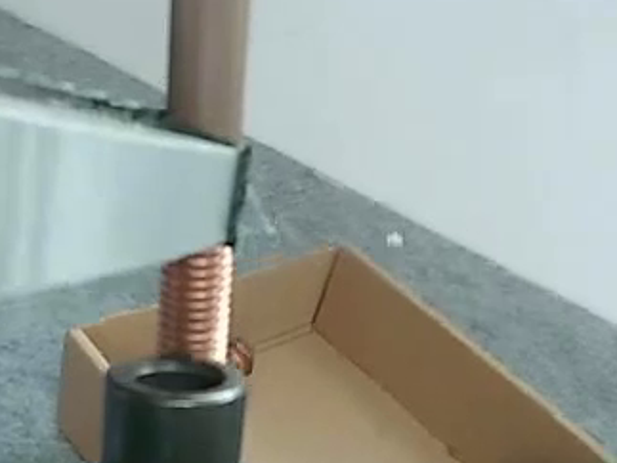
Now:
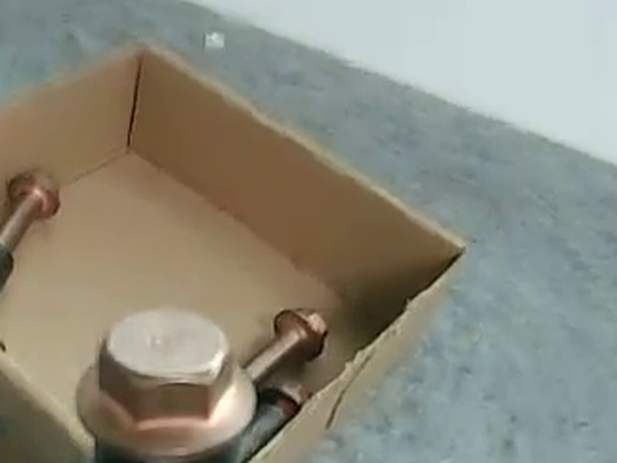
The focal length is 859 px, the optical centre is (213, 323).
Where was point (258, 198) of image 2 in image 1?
[425, 388]
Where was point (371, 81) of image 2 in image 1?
[536, 293]
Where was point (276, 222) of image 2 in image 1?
[438, 413]
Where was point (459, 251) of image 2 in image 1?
out of view
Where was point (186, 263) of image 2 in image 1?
[353, 436]
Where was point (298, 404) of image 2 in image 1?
out of view
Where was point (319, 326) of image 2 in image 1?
out of view
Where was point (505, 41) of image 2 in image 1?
out of view
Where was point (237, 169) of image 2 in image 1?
[409, 361]
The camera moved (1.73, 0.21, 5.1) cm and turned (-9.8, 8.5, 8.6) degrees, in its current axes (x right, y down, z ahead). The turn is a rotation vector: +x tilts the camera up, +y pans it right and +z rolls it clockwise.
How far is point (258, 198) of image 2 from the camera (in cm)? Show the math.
Same point in image 1: (425, 388)
Lens distortion: small
Without the rotation = (425, 388) rotated by (9.8, -8.5, -8.6) degrees = (291, 219)
Parallax in x = 291 − 258 = 33 px
Pixels from centre = 291 − 213 = 78 px
Depth = (focal length × move right − pixels from centre × move ahead) ÷ parallax = (859 × 1.73 − 78 × 5.1) ÷ 33 = (1486.07 − 397.8) ÷ 33 = 1088.27 ÷ 33 = 33.0 cm
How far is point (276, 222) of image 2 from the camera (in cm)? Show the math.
Same point in image 1: (438, 413)
Lens distortion: small
Without the rotation = (438, 413) rotated by (9.8, -8.5, -8.6) degrees = (306, 241)
Parallax in x = 306 − 276 = 30 px
Pixels from centre = 306 − 213 = 93 px
Depth = (focal length × move right − pixels from centre × move ahead) ÷ parallax = (859 × 1.73 − 93 × 5.1) ÷ 30 = (1486.07 − 474.3) ÷ 30 = 1011.77 ÷ 30 = 33.7 cm
